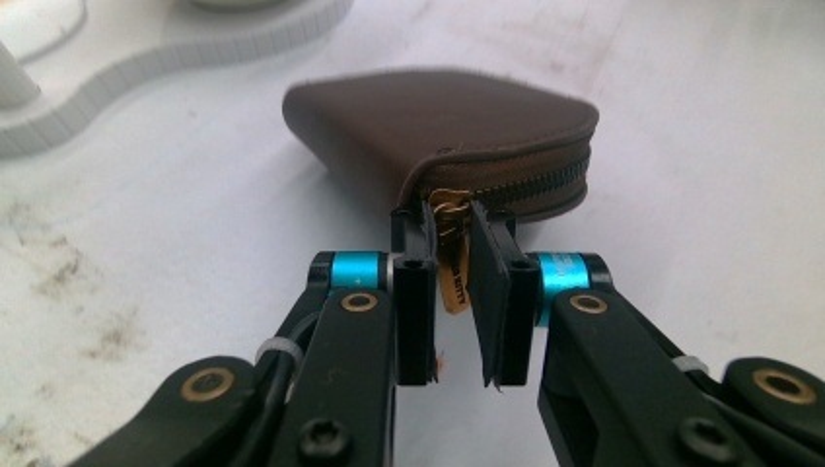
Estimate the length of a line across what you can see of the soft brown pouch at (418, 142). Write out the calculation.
Physical size ~ 11.8 cm
Opposite edges: (294, 135), (590, 152)
Size in pixels = sqrt((590 - 294)**2 + (152 - 135)**2) = 296 px
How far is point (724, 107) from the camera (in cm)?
22.9
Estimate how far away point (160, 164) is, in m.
0.194
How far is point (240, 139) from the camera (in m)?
0.206
